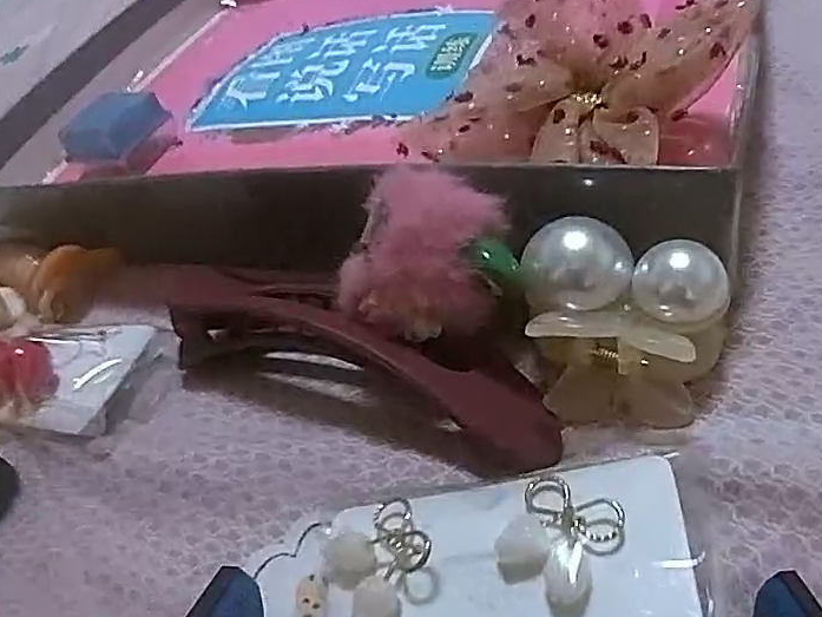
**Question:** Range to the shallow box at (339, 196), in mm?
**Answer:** 169 millimeters

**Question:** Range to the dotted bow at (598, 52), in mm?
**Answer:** 198 millimeters

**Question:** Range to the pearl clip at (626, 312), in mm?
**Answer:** 143 millimeters

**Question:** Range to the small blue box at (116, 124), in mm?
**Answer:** 242 millimeters

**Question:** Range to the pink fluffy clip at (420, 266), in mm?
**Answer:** 142 millimeters

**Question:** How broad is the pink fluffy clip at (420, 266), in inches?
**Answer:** 1.0 inches

